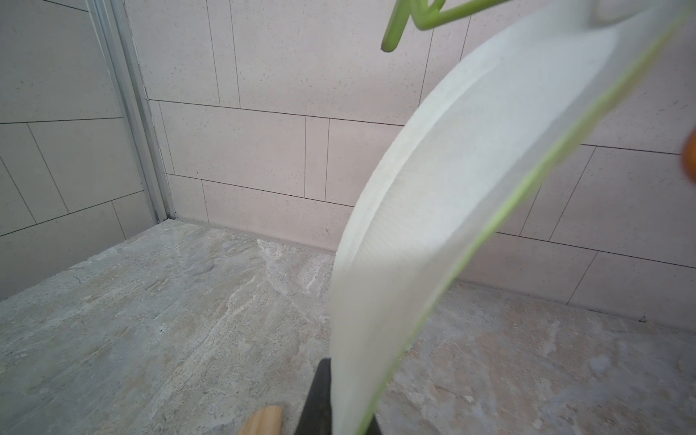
Q: Can you tell how far the surface at x=604, y=162 is from the camera?
a: 117.8 cm
b: 28.8 cm
c: 58.3 cm
d: 237.9 cm
A: b: 28.8 cm
Q: Straight-line distance, the surface at x=604, y=162 to the surface at x=506, y=14?
a: 11.6 cm
b: 33.9 cm
c: 19.8 cm
A: c: 19.8 cm
Q: What's the range from the camera to the surface at x=462, y=322?
a: 43.5 cm
b: 19.3 cm
c: 65.4 cm
d: 29.0 cm
A: d: 29.0 cm
Q: the depth at the surface at x=405, y=396?
a: 12.5 cm
b: 21.5 cm
A: b: 21.5 cm
